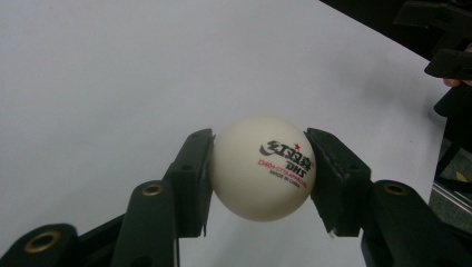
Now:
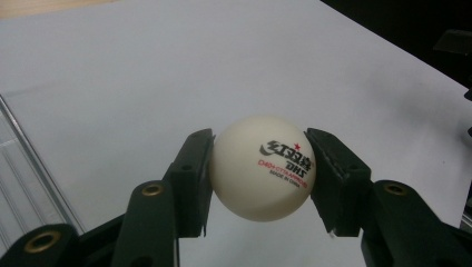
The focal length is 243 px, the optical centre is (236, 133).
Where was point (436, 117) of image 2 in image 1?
[403, 94]
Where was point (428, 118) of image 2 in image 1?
[395, 96]
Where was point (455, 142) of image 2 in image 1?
[422, 119]
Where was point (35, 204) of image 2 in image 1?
out of view
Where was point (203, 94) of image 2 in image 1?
[146, 88]
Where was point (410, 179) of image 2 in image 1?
[379, 161]
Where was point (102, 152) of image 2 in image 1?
[15, 168]
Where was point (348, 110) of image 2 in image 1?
[312, 94]
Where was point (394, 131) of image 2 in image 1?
[361, 113]
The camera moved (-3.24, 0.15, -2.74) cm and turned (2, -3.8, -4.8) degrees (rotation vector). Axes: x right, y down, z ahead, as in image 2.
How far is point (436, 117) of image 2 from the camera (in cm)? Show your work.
Same point in image 1: (403, 94)
Lens distortion: small
Corrected for the turn = (403, 94) rotated by (-2, 3.8, 4.8) degrees = (430, 116)
Parallax in x = 430 - 436 = -6 px, too small to triangulate
Depth by eye ≈ 35.9 cm
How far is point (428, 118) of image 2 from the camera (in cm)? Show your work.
Same point in image 1: (395, 96)
Lens distortion: small
Corrected for the turn = (395, 96) rotated by (-2, 3.8, 4.8) degrees = (421, 118)
Parallax in x = 421 - 428 = -7 px, too small to triangulate
Depth by eye ≈ 35.3 cm
